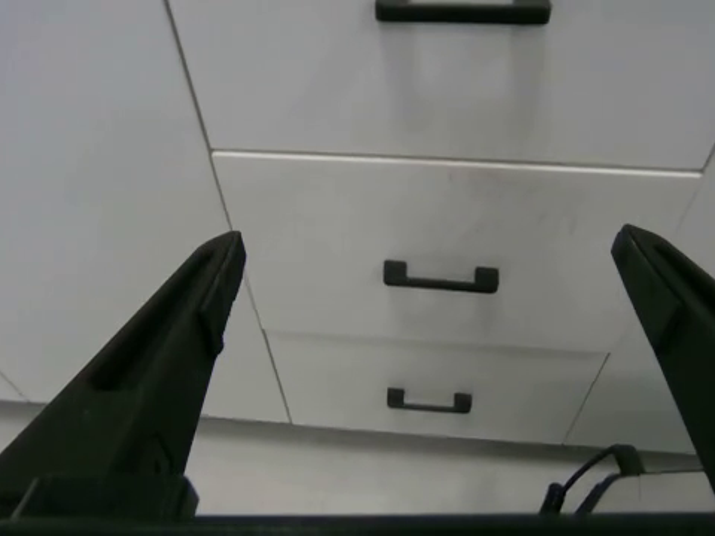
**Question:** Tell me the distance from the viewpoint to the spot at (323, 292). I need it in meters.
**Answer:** 0.475 meters from the camera.

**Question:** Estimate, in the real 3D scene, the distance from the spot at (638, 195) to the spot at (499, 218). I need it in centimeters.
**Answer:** I'd say 10.4 centimeters.

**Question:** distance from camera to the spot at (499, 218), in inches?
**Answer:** The camera is 15.2 inches from the spot at (499, 218).

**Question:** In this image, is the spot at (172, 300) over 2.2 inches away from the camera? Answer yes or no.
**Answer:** yes

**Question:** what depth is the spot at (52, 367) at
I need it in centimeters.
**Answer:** 64.1 centimeters from the camera.

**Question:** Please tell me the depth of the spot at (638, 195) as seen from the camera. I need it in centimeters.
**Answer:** About 35.2 centimeters from the camera.

